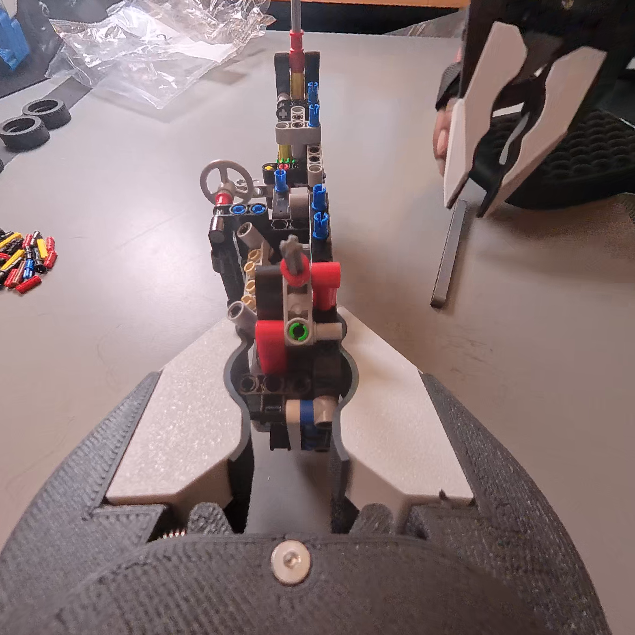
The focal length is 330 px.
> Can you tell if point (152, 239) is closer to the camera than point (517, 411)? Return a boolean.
false
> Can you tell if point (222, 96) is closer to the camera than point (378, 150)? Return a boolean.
false
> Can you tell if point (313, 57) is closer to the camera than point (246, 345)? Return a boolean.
false
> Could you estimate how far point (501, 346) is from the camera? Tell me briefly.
Its depth is about 21.2cm.
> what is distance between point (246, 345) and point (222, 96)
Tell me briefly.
roughly 42.2cm
